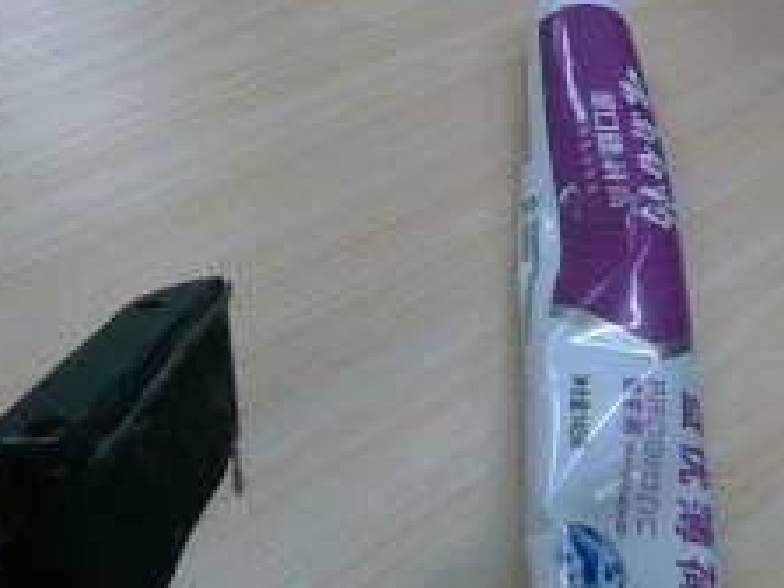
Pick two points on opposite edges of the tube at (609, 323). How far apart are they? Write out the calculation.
True span ≈ 3.4 cm
Endpoints: (524, 326), (692, 322)
Span in the image = √((692 - 524)² + (326 - 322)²) = 168 px
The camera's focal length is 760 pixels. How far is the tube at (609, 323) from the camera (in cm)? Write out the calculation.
Distance = focal length × true span / span in the image = 760 × 3.4 / 168 = 15.4 cm
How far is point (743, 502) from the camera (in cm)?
15.4
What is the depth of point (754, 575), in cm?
14.5
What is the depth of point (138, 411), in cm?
7.0
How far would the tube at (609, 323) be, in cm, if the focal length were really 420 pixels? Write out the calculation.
Distance = focal length × true span / span in the image = 420 × 3.4 / 168 = 8.5 cm
